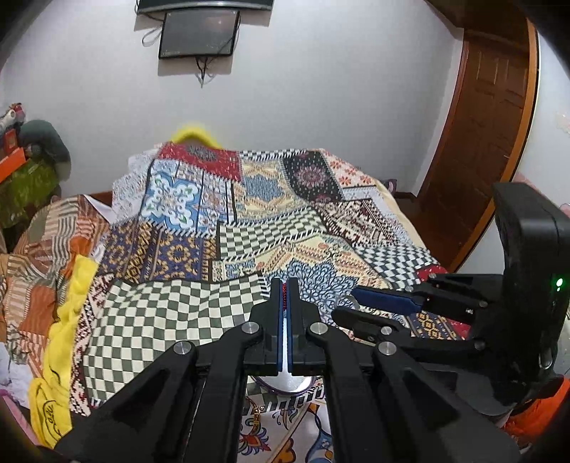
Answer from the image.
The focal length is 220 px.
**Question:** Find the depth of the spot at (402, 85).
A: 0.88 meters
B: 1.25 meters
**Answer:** B

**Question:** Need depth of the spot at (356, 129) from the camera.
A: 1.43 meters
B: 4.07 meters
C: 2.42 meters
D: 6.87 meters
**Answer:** A

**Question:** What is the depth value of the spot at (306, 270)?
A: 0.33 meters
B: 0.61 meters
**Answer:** A

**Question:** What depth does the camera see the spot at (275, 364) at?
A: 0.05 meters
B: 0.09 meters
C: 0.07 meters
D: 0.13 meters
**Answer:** C

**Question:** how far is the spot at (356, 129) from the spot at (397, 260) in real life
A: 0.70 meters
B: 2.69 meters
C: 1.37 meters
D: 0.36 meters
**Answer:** C

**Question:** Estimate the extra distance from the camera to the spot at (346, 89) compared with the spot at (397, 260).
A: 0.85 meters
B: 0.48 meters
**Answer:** A

